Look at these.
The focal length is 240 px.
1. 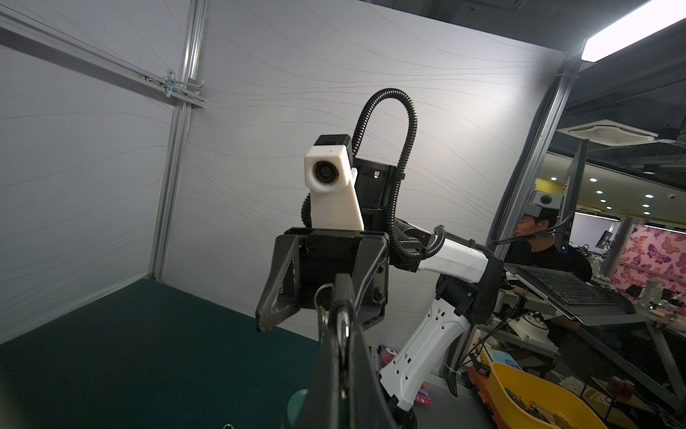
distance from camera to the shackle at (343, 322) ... 93 mm.
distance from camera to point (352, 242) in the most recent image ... 210 mm.
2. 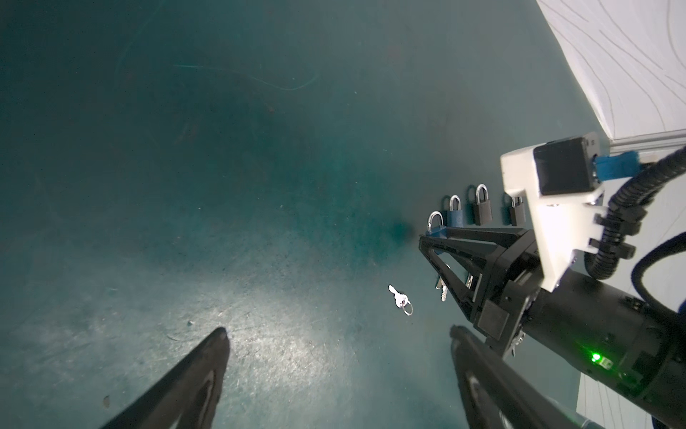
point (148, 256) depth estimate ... 156 mm.
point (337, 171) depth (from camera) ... 225 mm.
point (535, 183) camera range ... 154 mm.
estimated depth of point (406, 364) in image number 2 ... 272 mm.
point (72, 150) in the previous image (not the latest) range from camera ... 516 mm.
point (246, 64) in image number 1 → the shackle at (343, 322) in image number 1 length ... 828 mm.
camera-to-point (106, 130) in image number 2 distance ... 145 mm.
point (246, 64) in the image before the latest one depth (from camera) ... 732 mm.
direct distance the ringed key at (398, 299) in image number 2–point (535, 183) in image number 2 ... 166 mm.
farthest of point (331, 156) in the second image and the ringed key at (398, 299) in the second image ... The ringed key at (398, 299) in the second image.
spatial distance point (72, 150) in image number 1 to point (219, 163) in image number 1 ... 324 mm.
